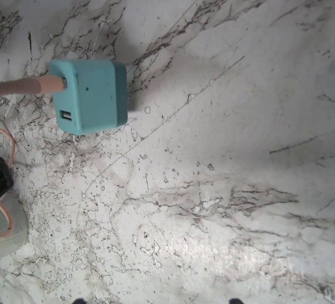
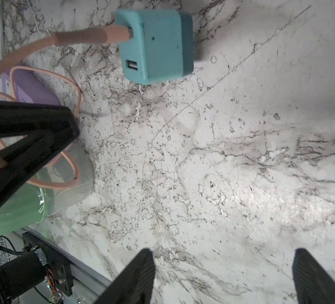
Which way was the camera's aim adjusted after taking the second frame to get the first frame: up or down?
up

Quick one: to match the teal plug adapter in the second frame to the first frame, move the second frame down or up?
down

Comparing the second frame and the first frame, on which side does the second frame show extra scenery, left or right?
left

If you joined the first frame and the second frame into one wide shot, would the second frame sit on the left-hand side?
yes

